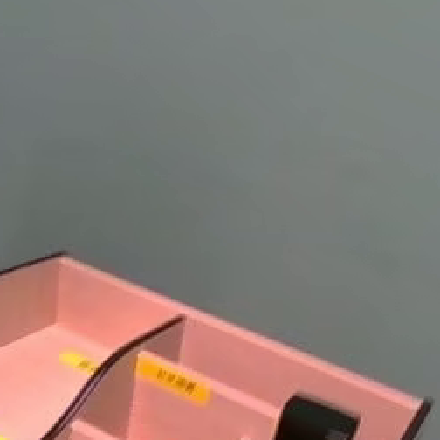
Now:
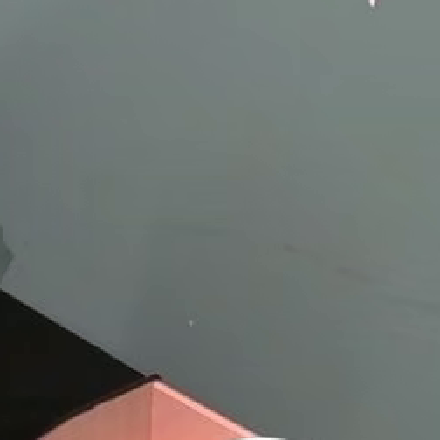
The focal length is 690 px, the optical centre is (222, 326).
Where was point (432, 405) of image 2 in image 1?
[285, 294]
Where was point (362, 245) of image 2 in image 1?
[230, 160]
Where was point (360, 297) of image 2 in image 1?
[228, 205]
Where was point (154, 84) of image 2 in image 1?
[44, 12]
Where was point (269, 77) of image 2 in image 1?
[154, 12]
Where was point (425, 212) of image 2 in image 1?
[282, 131]
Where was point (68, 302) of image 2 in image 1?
out of view
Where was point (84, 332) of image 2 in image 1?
out of view
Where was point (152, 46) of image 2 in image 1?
out of view
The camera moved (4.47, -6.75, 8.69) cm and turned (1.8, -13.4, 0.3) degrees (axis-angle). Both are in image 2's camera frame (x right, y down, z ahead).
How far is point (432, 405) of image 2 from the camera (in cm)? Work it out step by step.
Same point in image 1: (285, 294)
Lens distortion: small
Without the rotation = (285, 294) rotated by (-1.8, 13.4, -0.3) degrees = (454, 314)
Parallax in y = 314 - 405 = -91 px
Pixels from centre = 314 - 326 = -12 px
Depth = (focal length · move down - pixels from centre · move ahead) / parallax = (690 · (-6.75) - (-12) · 8.69) / (-91) = (-4657.5 - (-104.28)) / (-91) = -4553.22 / (-91) = 50.0 cm
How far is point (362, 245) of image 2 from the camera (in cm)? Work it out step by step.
Same point in image 1: (230, 160)
Lens distortion: small
Without the rotation = (230, 160) rotated by (-1.8, 13.4, -0.3) degrees = (393, 178)
Parallax in y = 178 - 245 = -67 px
Pixels from centre = 178 - 326 = -148 px
Depth = (focal length · move down - pixels from centre · move ahead) / parallax = (690 · (-6.75) - (-148) · 8.69) / (-67) = (-4657.5 - (-1286.12)) / (-67) = -3371.38 / (-67) = 50.3 cm
